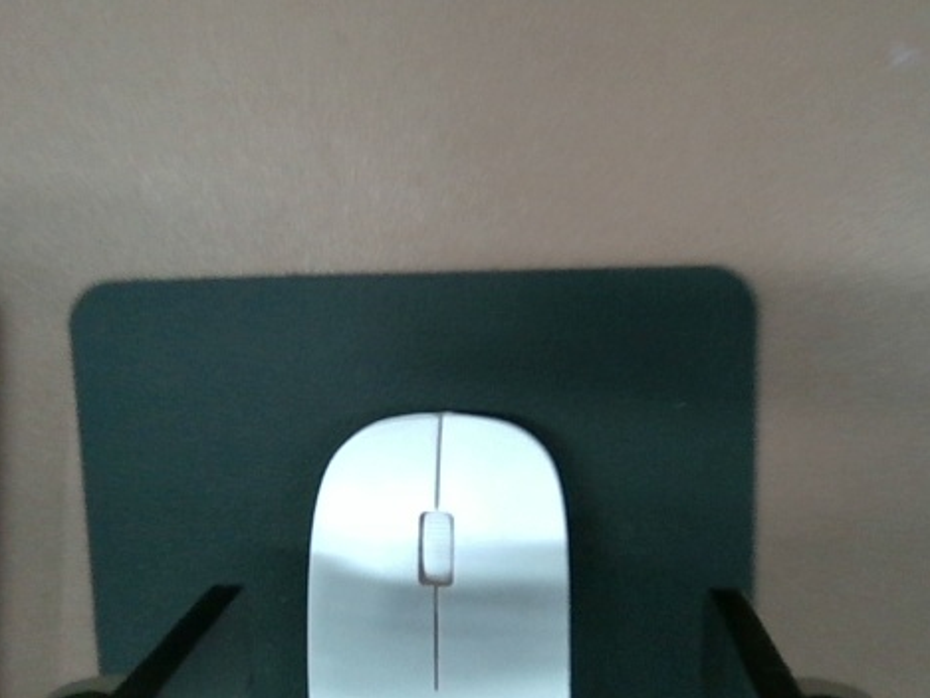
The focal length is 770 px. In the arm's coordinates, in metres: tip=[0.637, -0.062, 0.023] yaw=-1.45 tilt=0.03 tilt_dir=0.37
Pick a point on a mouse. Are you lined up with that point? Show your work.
Mouse: pixel (441, 611)
Going straight down, the gripper lands at: (478, 628)
Error right in the image ≈ -0.009 m
Error up in the image ≈ 0.004 m
Image right, in the arm's axes = (cos(yaw), sin(yaw)) = (cos(-1.45), sin(-1.45)) = (0.121, -0.993)
Image up, in the arm's axes = (-sin(yaw), cos(yaw)) = (0.993, 0.121)
Move = error right · image right + error up · image up = -0.009 · (0.121, -0.993) + 0.004 · (0.993, 0.121) = (0.003, 0.009) m
Goal = tip + move = (0.637, -0.062) + (0.003, 0.009) = (0.640, -0.053) m
Length of the move = √(0.003² + 0.009²) = 0.009 m
Lined up (within 0.02 m)? 0.009 < 0.02, so yes
